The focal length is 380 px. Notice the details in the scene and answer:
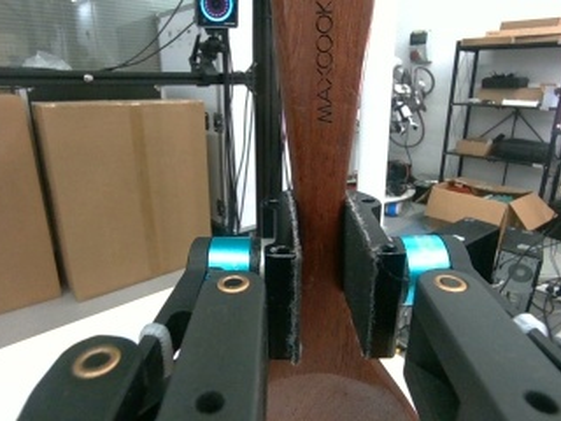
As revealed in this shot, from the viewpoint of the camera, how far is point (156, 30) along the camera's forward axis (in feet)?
8.965

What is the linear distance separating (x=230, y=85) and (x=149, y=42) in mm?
1828

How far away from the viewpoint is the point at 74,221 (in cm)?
163.2

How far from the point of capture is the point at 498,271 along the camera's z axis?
1.520 meters

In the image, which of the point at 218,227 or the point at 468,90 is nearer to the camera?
the point at 218,227

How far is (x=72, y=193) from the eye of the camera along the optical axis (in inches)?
63.14

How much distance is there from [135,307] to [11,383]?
0.637 feet

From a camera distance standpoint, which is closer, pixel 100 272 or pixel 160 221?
pixel 100 272

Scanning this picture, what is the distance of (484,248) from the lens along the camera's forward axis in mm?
1593

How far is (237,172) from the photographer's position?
1.452 metres

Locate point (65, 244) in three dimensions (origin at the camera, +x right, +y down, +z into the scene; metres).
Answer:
(-0.926, 0.148, 1.633)

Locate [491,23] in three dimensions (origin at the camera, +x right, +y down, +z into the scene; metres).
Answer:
(1.400, -1.237, 2.510)

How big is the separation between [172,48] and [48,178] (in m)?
1.155

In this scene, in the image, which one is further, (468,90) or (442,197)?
(468,90)

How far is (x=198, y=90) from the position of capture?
6.755 feet

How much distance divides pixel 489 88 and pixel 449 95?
27.2 cm

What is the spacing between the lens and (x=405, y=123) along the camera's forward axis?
108.17 inches
